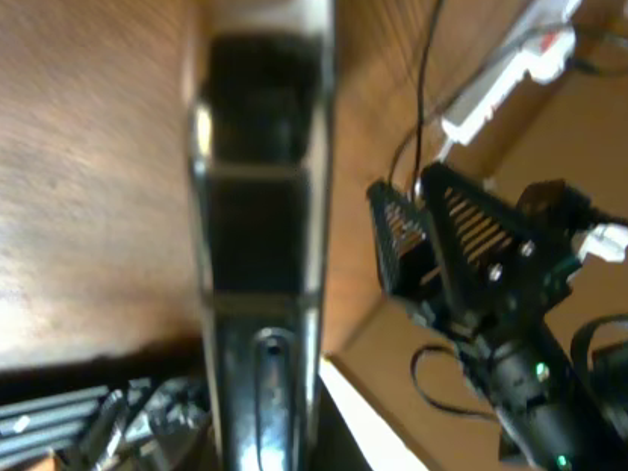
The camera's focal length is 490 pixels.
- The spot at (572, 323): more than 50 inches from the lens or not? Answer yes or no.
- No.
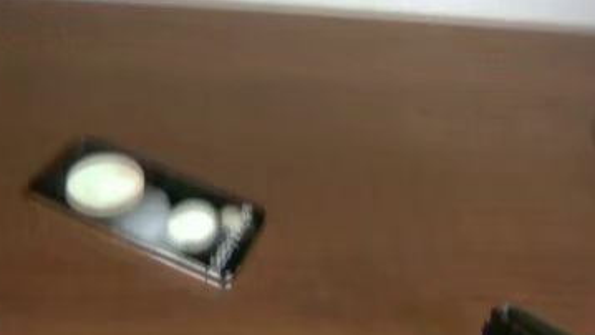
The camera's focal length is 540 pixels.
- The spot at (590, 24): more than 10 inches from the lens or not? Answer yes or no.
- Yes.
